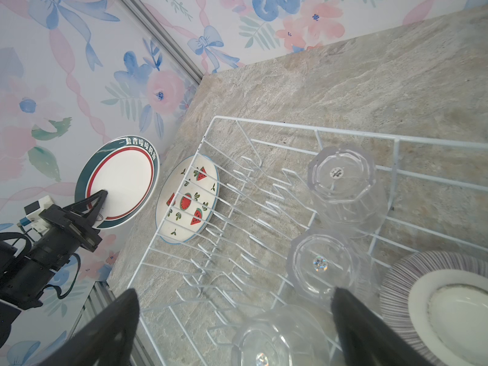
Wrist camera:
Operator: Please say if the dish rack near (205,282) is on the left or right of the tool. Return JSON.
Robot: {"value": "left"}
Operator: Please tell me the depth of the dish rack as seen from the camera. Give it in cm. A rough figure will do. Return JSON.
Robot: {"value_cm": 40}
